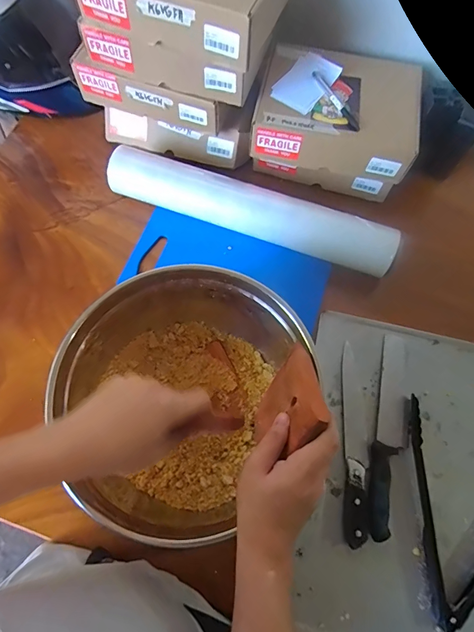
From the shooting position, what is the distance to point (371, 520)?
1.665 feet

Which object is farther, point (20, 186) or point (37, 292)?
point (20, 186)

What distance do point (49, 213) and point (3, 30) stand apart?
11.84 inches

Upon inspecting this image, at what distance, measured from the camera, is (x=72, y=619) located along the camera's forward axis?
27.0cm

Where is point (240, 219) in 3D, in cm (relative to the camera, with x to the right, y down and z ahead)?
(0.6, -16.7, 64.4)

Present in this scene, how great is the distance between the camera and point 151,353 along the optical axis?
0.556m

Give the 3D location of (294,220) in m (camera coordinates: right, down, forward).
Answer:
(0.099, -0.163, 0.635)

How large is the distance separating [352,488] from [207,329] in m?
0.312

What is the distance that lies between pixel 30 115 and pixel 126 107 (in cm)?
22.4

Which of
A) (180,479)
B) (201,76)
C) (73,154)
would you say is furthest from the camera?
(73,154)

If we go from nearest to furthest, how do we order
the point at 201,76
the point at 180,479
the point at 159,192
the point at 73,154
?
the point at 180,479
the point at 201,76
the point at 159,192
the point at 73,154

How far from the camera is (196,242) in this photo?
0.669 metres

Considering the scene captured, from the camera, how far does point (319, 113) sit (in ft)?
1.965

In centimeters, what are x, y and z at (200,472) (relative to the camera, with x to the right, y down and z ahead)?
(-4.8, 20.4, 48.3)

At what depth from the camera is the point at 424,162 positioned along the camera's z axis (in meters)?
0.678

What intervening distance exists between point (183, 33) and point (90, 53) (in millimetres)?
179

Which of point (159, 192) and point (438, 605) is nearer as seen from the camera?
point (438, 605)

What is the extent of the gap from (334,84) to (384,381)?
1.635 ft

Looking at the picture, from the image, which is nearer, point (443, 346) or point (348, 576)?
point (348, 576)

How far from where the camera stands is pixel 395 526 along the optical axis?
51.7 cm

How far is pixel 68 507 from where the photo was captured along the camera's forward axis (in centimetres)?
52.3

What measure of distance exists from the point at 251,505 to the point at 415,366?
0.394m

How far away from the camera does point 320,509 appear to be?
20.71 inches
